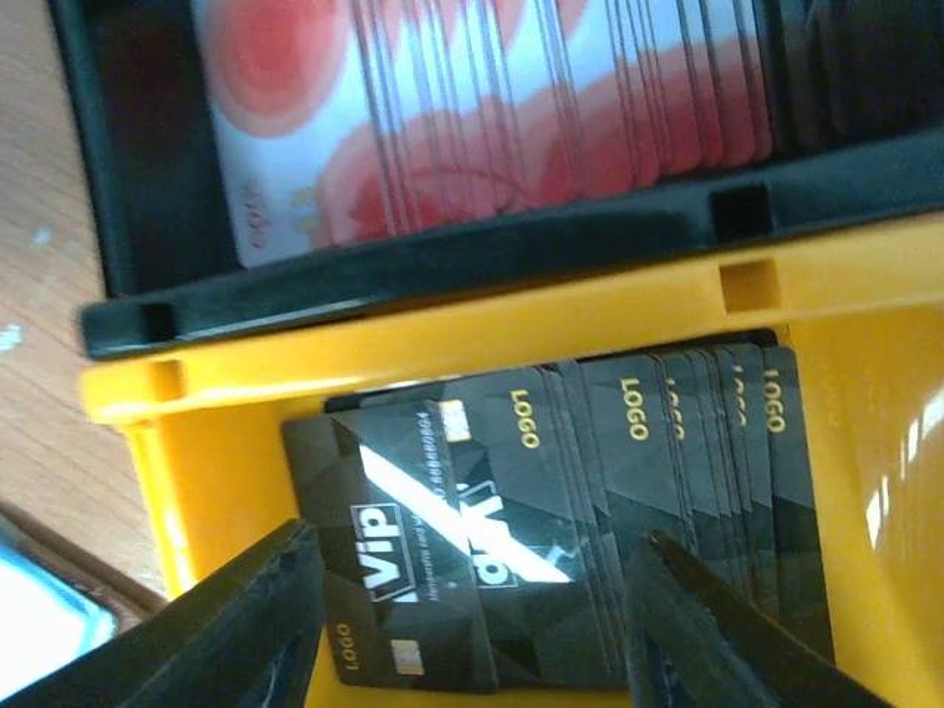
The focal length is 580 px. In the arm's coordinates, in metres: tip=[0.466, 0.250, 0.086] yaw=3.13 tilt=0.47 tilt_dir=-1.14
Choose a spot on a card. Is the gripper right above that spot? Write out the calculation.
Card: pixel (804, 608)
Where the gripper would land: (526, 464)
Offset right in the image: about 0.068 m
Offset up in the image: about -0.035 m
Image right, in the arm's axes = (cos(yaw), sin(yaw)) = (cos(3.13), sin(3.13)) = (-1.000, 0.012)
Image up, in the arm's axes = (-sin(yaw), cos(yaw)) = (-0.012, -1.000)
Move = offset right * image right + offset up * image up = 0.068 * (-1.000, 0.012) + (-0.035) * (-0.012, -1.000) = (-0.068, 0.036) m
Target = tip + move = (0.466, 0.250) + (-0.068, 0.036) = (0.398, 0.286) m
Distance to move = sqrt((-0.068)^2 + 0.036^2) = 0.077 m
Lined up (within 0.02 m)? 0.077 >= 0.02, so no
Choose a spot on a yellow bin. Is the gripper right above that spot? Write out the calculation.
Yellow bin: pixel (853, 295)
Where the gripper would land: (526, 464)
Offset right in the image: about 0.051 m
Offset up in the image: about 0.041 m
Image right, in the arm's axes = (cos(yaw), sin(yaw)) = (cos(3.13), sin(3.13)) = (-1.000, 0.012)
Image up, in the arm's axes = (-sin(yaw), cos(yaw)) = (-0.012, -1.000)
Move = offset right * image right + offset up * image up = 0.051 * (-1.000, 0.012) + 0.041 * (-0.012, -1.000) = (-0.051, -0.040) m
Target = tip + move = (0.466, 0.250) + (-0.051, -0.040) = (0.415, 0.210) m
Distance to move = sqrt((-0.051)^2 + (-0.040)^2) = 0.065 m
Lined up (within 0.02 m)? 0.065 >= 0.02, so no
